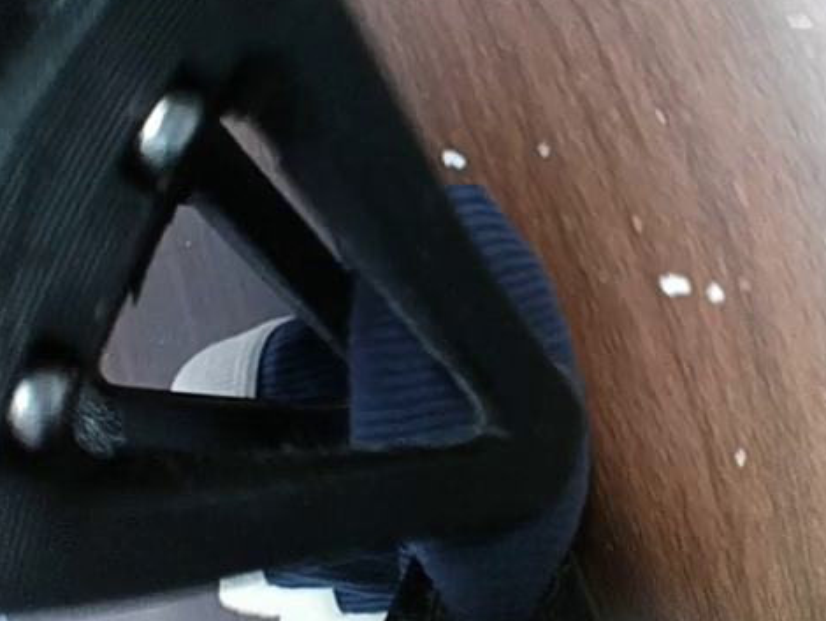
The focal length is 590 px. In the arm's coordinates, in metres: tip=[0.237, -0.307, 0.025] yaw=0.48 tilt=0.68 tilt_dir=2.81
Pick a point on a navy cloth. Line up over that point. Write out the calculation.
Navy cloth: pixel (491, 579)
Where the gripper would land: (536, 532)
Offset right in the picture ~ 0.012 m (measured parallel to the ground, though from here the point appears left of the landing spot)
Offset up in the picture ~ 0.010 m (measured parallel to the ground, though from here the point appears below the landing spot)
Picture right, in the arm's axes = (cos(yaw), sin(yaw)) = (cos(0.48), sin(0.48)) = (0.887, 0.462)
Picture up, in the arm's axes = (-sin(yaw), cos(yaw)) = (-0.462, 0.887)
Move = offset right * picture right + offset up * picture up = 0.012 * (0.887, 0.462) + 0.010 * (-0.462, 0.887) = (0.006, 0.014) m
New position = tip + move = (0.237, -0.307) + (0.006, 0.014) = (0.243, -0.293) m
Distance to move = sqrt(0.006**2 + 0.014**2) = 0.015 m
Lined up before moving (within 0.02 m)? 0.015 < 0.02, so yes
